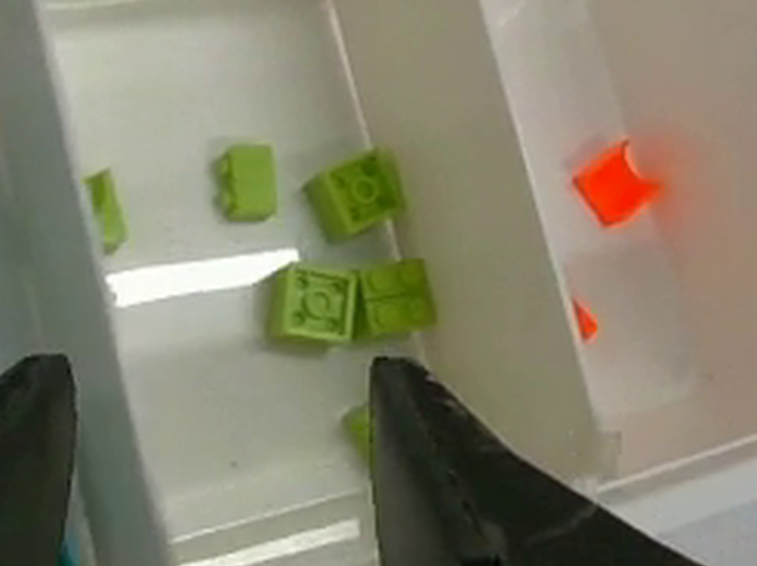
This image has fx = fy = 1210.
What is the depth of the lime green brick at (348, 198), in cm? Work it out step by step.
Actual span ~ 2.0 cm
Opposite edges: (318, 212), (397, 177)
Span in pixels = sqrt((397 - 318)**2 + (212 - 177)**2) = 86 px
Depth = focal length * actual span / span in pixels = 1210 * 2.0 / 86 = 28.1 cm
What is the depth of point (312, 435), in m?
0.27
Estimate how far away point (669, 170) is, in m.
0.31
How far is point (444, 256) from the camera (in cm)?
26.7
